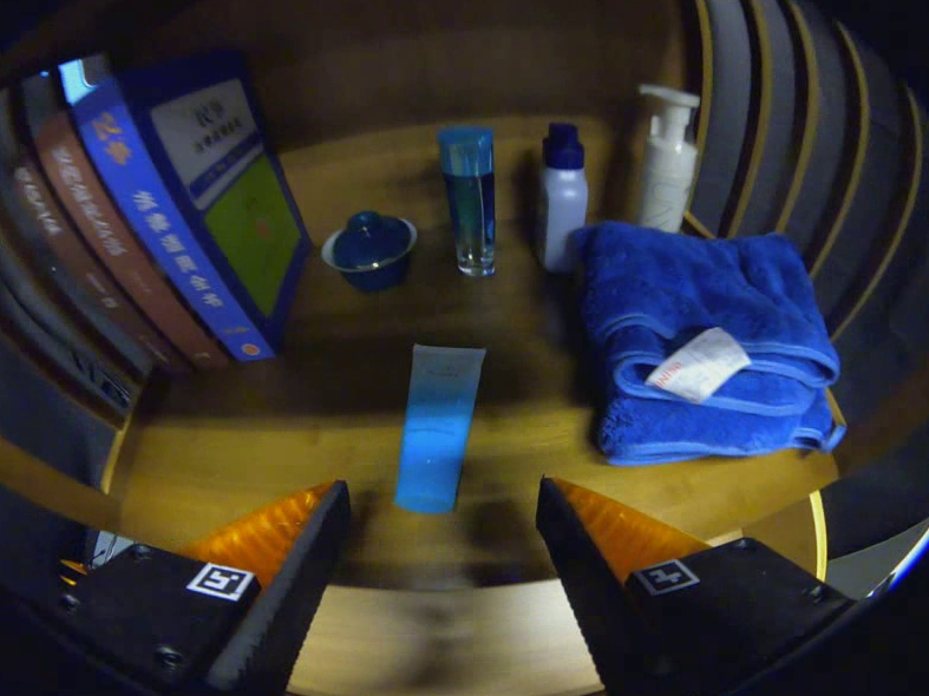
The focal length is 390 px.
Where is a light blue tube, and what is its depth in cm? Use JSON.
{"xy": [438, 429], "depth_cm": 22.0}
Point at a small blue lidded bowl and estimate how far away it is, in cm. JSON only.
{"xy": [371, 249], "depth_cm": 27.6}
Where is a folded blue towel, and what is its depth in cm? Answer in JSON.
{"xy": [706, 341], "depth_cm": 15.0}
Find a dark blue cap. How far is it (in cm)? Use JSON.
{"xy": [563, 148], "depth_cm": 22.0}
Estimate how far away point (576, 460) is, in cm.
19.4
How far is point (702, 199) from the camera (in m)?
0.291
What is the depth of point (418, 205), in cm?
35.3
